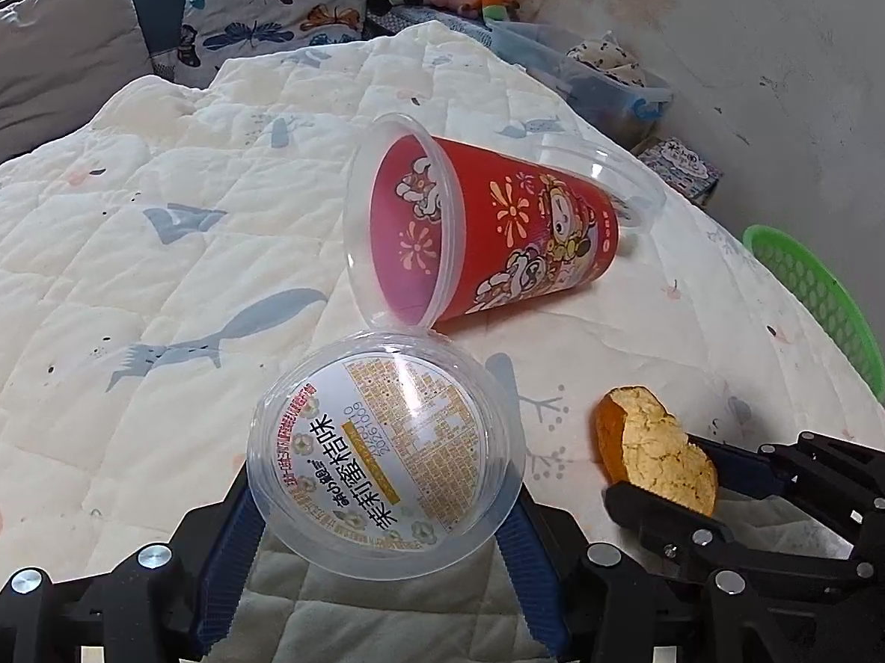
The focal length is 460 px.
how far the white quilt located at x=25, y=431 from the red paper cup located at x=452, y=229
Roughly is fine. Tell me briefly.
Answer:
Roughly 19cm.
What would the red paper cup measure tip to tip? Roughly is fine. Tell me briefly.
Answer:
Around 11cm long.
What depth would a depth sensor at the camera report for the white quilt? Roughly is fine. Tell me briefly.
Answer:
Roughly 15cm from the viewpoint.
